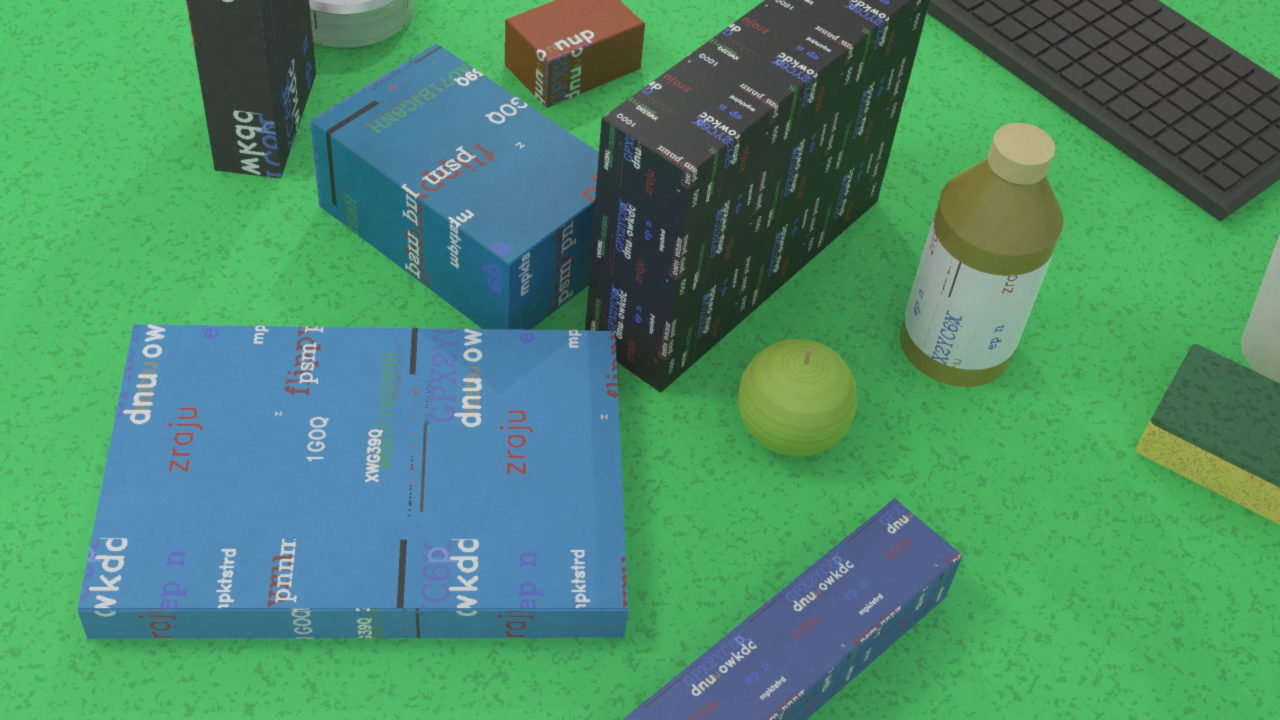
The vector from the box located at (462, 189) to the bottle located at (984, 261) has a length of 27 cm.
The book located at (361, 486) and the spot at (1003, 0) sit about 57 cm from each other.
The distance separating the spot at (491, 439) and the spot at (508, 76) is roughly 30 cm.
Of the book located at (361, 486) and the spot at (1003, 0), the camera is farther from the spot at (1003, 0).
